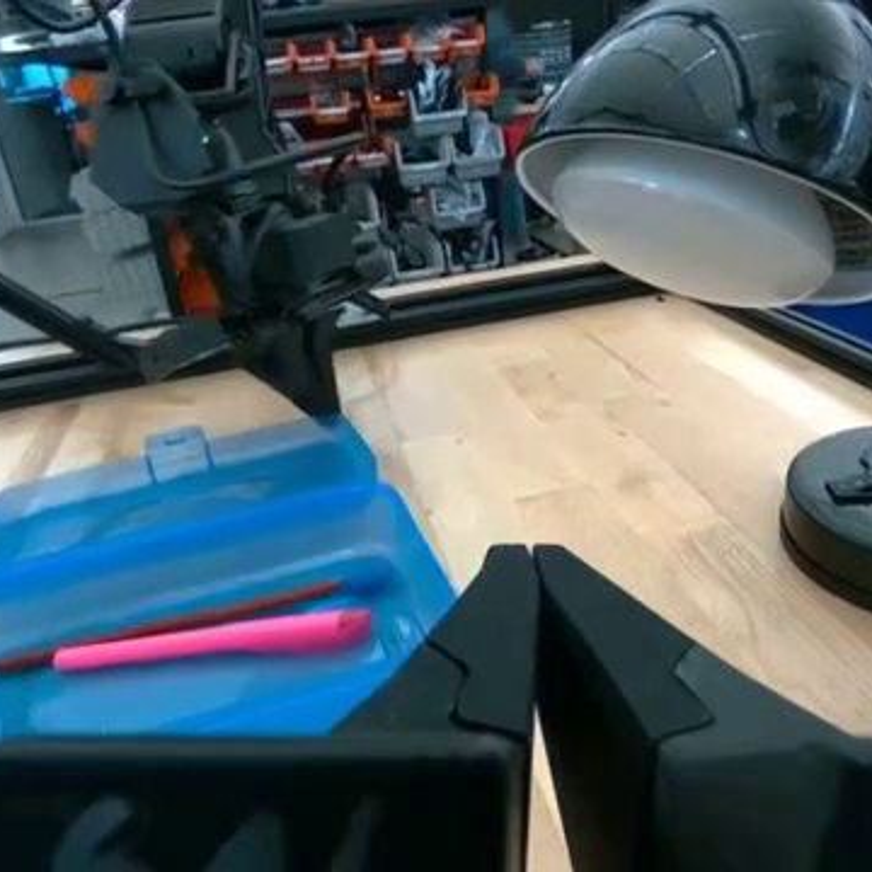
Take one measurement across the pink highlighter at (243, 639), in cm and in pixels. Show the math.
True size ≈ 13.9 cm
Edge pixels: (53, 659), (371, 627)
Apparent size = √((371 - 53)² + (659 - 627)²) = 320 px
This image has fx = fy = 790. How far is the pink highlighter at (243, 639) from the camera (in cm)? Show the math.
Depth = focal length · true size / apparent size = 790 · 13.9 / 320 = 34.3 cm
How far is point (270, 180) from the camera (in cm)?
47.5
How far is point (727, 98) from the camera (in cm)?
21.0
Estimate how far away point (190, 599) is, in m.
0.37
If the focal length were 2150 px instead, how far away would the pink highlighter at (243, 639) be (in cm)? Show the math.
Depth = focal length · true size / apparent size = 2150 · 13.9 / 320 = 93.4 cm
